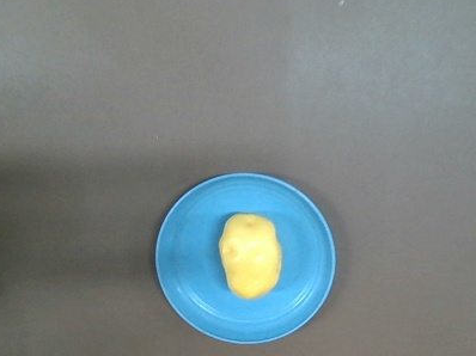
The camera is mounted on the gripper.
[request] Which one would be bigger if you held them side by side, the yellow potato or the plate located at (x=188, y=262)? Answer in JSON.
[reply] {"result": "plate"}
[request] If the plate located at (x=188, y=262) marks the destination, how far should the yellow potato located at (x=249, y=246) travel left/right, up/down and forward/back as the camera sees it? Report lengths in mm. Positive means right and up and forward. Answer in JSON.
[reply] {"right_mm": -71, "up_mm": -18, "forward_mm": 57}
